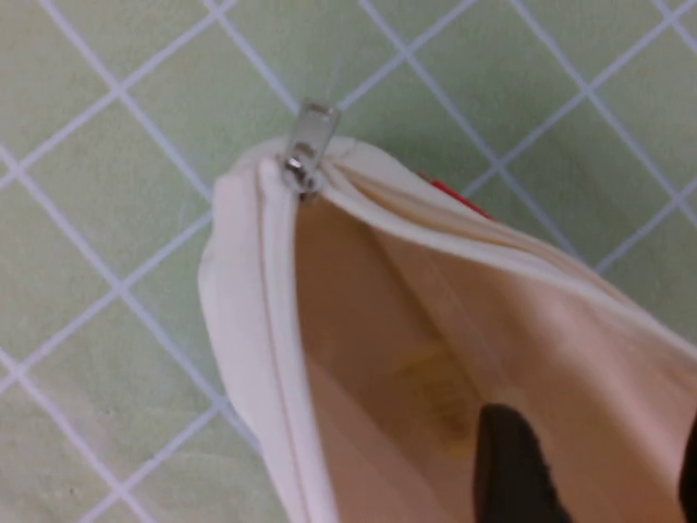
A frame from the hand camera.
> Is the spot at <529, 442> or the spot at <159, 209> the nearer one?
the spot at <529, 442>
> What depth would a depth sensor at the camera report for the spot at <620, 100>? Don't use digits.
twenty-three centimetres
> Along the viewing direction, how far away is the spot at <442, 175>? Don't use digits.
twenty-three centimetres
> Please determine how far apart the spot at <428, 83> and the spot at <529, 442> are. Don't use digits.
sixteen centimetres
